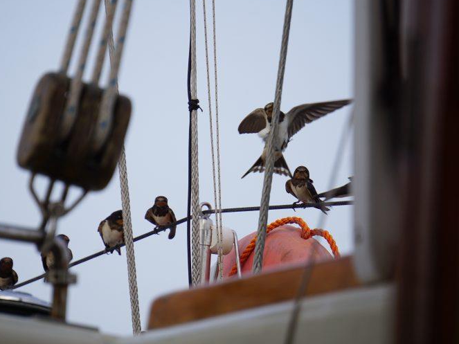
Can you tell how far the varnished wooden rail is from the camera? 264 cm
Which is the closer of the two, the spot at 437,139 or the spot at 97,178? the spot at 437,139
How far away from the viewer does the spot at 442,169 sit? 200 cm
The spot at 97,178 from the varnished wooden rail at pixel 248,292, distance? 49 cm
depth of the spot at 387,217 227 cm
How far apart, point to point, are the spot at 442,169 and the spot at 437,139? 5 cm
